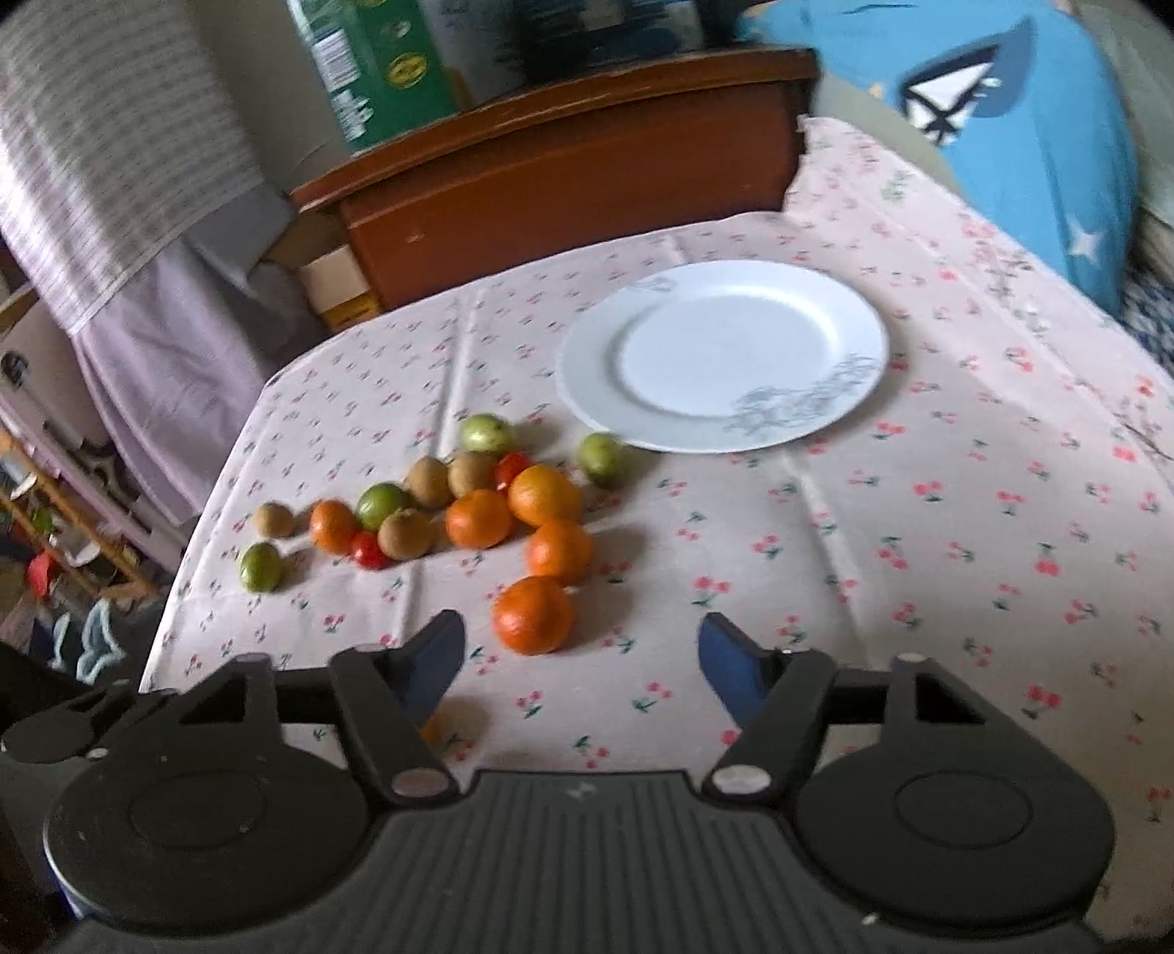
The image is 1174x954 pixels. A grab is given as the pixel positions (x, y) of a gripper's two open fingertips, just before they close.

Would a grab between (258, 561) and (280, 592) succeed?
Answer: Yes

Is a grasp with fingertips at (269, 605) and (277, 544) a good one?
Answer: Yes

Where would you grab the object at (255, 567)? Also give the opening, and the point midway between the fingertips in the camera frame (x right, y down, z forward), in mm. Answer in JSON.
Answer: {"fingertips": [[237, 609], [299, 541]], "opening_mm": 60, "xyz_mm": [-193, 51, 297]}

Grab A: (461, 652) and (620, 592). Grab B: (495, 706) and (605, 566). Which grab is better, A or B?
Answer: A

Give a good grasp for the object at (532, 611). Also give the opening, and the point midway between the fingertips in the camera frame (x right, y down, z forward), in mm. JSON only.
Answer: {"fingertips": [[490, 632], [594, 619]], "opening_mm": 46, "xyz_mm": [-16, 56, 224]}

